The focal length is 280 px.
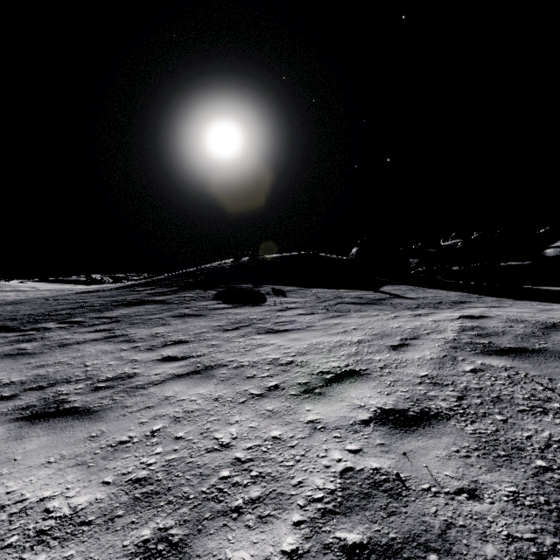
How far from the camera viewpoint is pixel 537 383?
9.32ft

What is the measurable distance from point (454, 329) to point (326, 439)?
3650mm

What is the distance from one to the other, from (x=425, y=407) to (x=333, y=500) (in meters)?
1.35

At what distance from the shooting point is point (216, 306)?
1036 centimetres

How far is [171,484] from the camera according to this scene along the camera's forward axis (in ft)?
6.43

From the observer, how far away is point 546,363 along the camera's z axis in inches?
129

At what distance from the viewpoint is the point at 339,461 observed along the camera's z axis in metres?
1.97

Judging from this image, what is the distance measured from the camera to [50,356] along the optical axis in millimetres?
5828

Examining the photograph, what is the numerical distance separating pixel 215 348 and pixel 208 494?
12.6 feet

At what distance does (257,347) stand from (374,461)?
3.45 metres

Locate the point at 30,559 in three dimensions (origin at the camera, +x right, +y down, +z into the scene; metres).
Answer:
(-1.35, 1.51, 1.52)

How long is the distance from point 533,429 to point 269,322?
581cm

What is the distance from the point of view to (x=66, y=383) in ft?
14.3

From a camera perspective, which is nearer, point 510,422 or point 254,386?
point 510,422

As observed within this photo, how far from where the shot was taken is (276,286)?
1416 centimetres

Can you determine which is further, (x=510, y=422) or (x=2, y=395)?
(x=2, y=395)

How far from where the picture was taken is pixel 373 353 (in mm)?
4070

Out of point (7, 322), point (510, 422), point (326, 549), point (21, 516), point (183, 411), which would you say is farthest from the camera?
point (7, 322)

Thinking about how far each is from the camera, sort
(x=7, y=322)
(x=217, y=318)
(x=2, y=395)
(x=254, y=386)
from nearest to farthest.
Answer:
(x=254, y=386) → (x=2, y=395) → (x=217, y=318) → (x=7, y=322)

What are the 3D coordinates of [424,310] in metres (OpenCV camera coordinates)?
(4.24, 0.88, 8.20)

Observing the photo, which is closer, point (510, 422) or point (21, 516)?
point (21, 516)

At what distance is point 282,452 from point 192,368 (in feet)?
8.95

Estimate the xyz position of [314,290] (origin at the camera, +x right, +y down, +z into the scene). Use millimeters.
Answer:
(1541, 488, 12484)
